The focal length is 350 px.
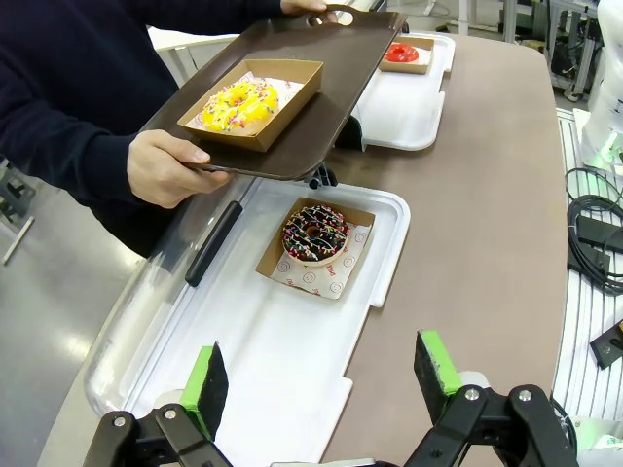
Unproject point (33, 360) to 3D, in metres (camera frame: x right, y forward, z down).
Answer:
(-1.677, 1.563, 0.738)

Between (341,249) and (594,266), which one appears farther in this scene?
(594,266)

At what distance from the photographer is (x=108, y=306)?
166.1cm

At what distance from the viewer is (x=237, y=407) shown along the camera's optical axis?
1.369ft

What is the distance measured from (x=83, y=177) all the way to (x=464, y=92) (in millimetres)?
720

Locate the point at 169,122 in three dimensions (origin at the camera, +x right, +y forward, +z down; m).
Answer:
(-0.184, 0.417, -0.151)

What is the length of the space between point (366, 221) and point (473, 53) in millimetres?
602

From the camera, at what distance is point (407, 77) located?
719mm

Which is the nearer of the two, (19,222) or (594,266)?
(594,266)

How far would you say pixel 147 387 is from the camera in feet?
1.475

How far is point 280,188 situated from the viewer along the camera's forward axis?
59.6 cm

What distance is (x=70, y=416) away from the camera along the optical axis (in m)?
1.332

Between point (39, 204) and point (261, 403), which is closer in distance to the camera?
point (261, 403)

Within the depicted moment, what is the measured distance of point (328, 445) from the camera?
375mm

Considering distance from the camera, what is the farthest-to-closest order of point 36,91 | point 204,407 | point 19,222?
point 19,222 → point 36,91 → point 204,407

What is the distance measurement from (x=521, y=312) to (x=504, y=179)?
23.6cm

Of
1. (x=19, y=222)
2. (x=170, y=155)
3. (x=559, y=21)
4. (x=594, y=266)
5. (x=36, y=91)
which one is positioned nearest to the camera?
(x=170, y=155)

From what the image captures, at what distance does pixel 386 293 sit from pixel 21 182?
11.899 feet

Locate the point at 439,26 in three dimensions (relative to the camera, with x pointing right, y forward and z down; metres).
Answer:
(1.049, 2.391, -1.731)

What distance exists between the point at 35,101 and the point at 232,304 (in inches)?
17.31

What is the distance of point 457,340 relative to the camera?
16.25 inches

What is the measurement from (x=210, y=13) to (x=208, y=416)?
0.669 m

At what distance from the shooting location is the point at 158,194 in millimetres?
360
